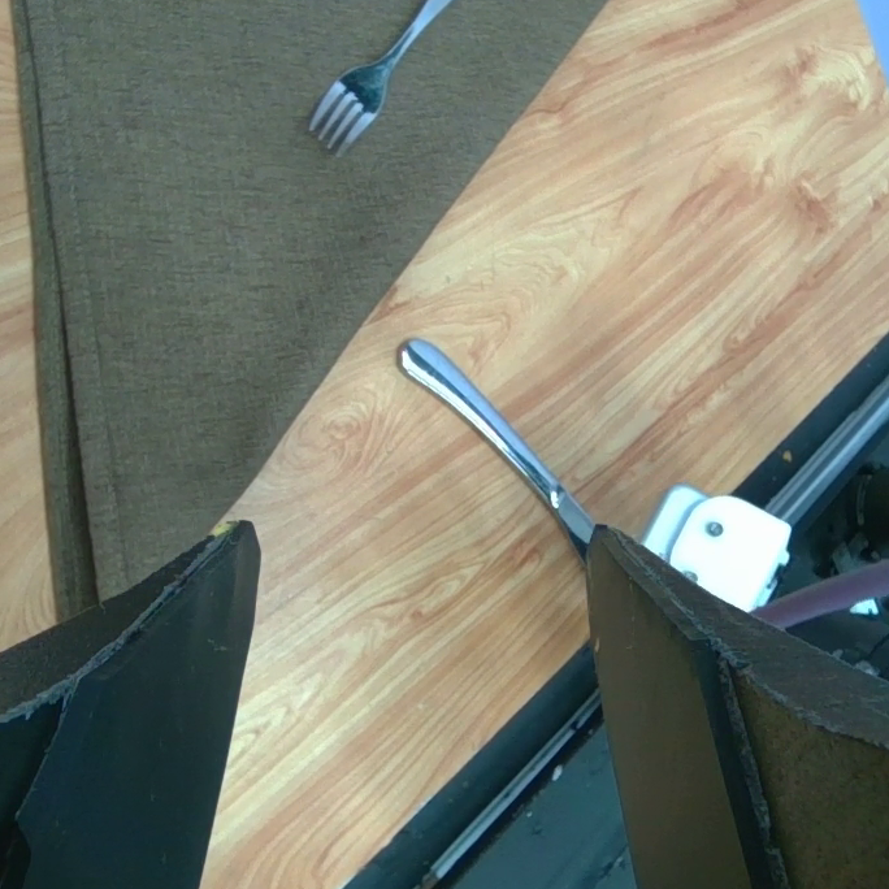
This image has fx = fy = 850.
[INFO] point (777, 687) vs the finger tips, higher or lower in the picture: Lower.
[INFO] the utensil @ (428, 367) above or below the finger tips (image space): Above.
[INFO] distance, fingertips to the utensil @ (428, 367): 26 centimeters.
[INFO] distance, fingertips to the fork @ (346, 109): 29 centimeters.
